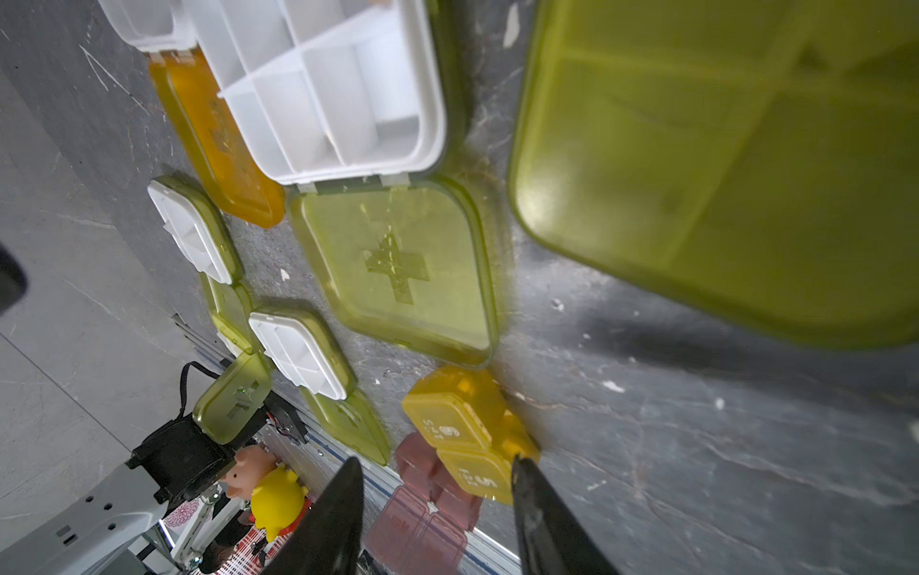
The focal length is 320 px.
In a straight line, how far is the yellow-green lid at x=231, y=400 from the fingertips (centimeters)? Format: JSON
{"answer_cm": 28.7}
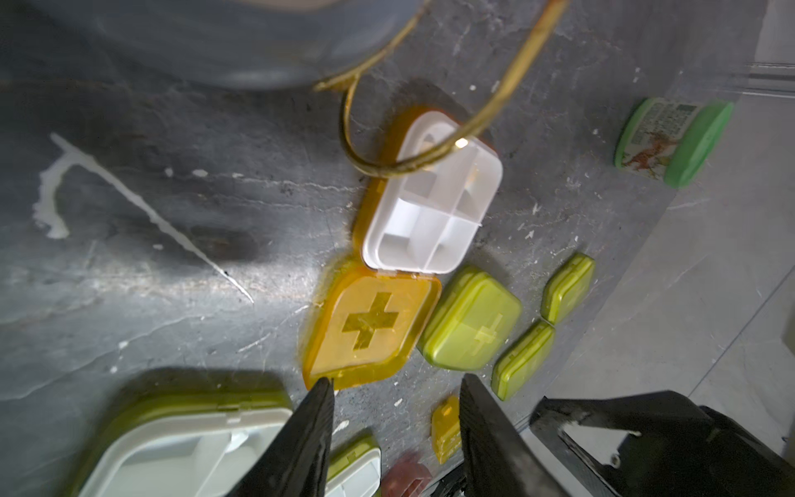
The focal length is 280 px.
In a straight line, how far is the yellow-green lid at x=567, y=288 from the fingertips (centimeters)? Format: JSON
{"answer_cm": 27.6}
